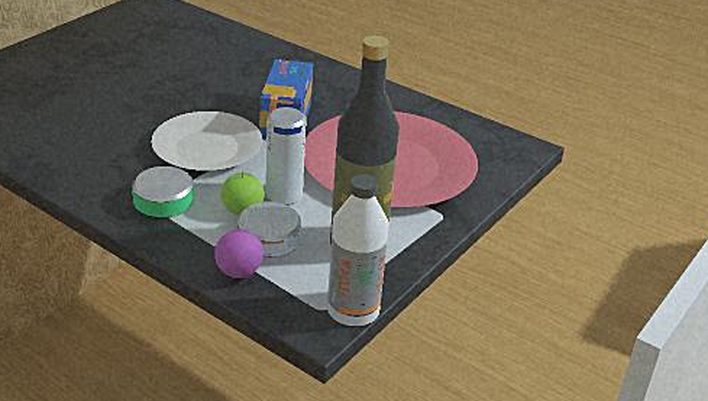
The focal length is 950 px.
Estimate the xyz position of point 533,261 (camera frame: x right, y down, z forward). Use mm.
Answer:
(432, 146, 2359)

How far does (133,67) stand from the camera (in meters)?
1.649

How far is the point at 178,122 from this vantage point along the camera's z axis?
1.478 meters

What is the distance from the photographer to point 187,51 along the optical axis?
171.1 cm

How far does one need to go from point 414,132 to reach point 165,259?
0.479 meters

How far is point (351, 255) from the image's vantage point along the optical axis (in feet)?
3.594

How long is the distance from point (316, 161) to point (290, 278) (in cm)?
25.5

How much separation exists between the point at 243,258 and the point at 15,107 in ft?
1.907

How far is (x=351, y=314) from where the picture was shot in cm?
114.7

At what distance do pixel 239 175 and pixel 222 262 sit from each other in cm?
16.4

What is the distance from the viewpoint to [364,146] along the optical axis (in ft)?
3.783

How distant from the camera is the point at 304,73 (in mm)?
1513

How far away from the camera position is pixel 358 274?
111.0 centimetres

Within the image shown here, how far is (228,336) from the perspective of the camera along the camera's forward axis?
6.782 feet

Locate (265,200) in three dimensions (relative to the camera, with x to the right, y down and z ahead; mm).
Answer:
(-126, 0, 1351)

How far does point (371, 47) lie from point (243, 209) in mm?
318

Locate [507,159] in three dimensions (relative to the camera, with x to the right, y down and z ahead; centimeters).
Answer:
(23.5, -6.3, 148.3)

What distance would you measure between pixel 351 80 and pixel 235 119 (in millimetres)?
260
